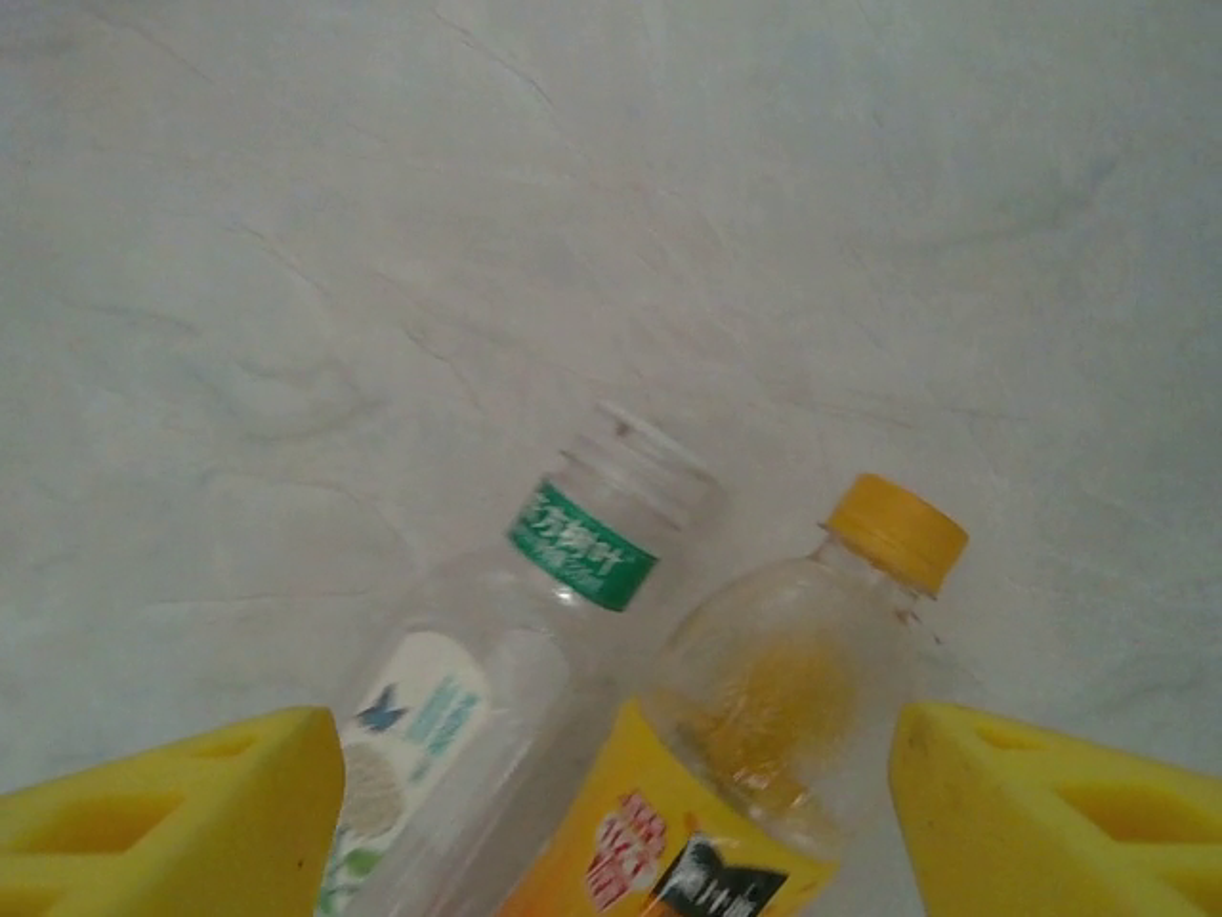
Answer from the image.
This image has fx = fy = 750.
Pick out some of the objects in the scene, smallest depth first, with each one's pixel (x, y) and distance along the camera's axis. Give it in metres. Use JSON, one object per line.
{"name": "clear plastic bottle", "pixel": [737, 782], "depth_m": 0.160}
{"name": "clear plastic bottle", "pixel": [487, 654], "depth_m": 0.186}

